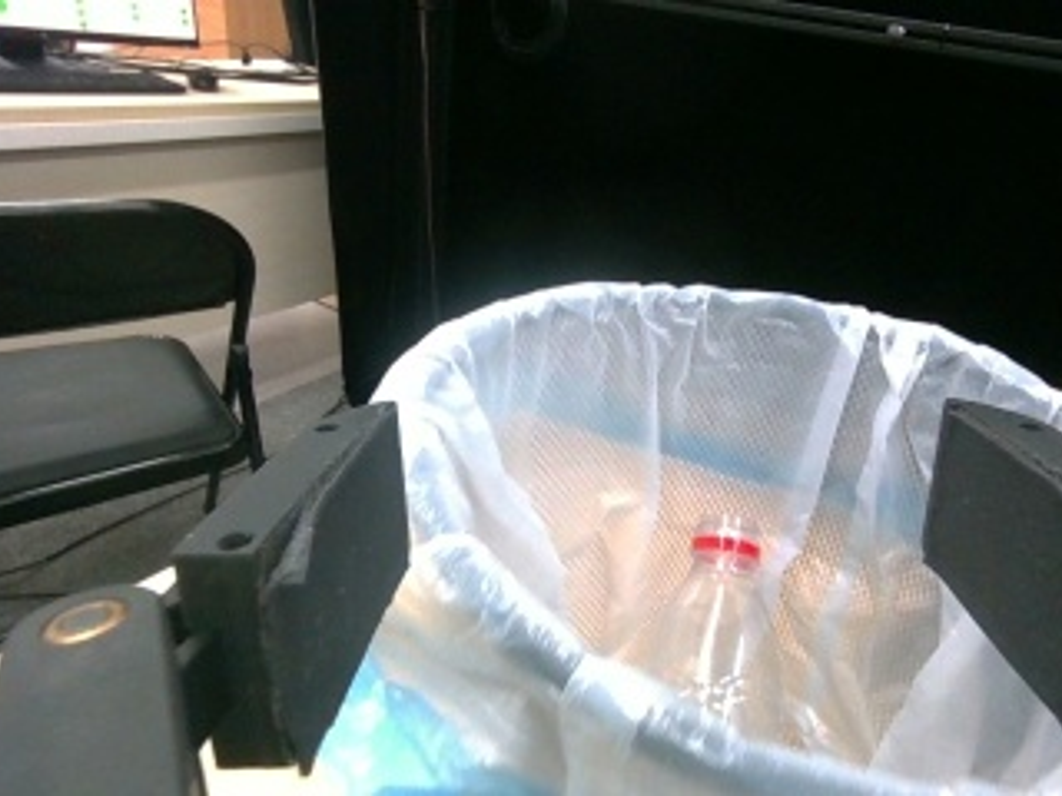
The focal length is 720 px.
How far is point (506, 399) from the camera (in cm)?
26.2
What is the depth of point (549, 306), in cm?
26.8
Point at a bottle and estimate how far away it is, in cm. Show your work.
Pixel: (711, 648)
Edges: (645, 641), (770, 624)
Size in the image = √((770 - 645)² + (641 - 624)²) = 126 px
Physical size ≈ 5.9 cm
Distance from the camera = focal length · physical size / size in the image = 720 · 5.9 / 126 = 33.7 cm
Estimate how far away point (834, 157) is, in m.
1.239
